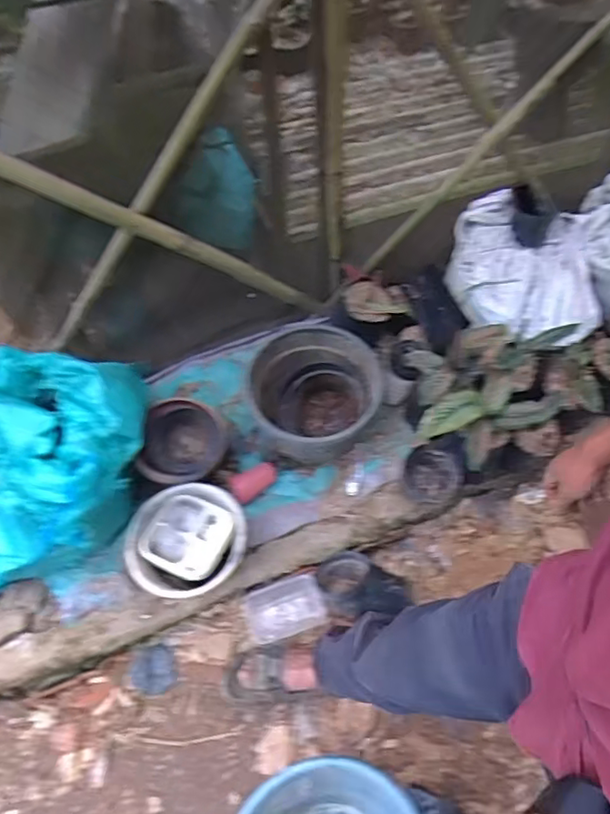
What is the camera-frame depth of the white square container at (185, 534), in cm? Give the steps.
Opposite edges: (151, 517), (226, 557)
True size across the line of sight: about 19.3 cm
Size in pixels = sqrt((226 - 151)^2 + (557 - 517)^2) = 85 px
Focal length: about 570 px
Distance = focal length * true size / size in pixels = 570 * 19.3 / 85 = 129.4 cm
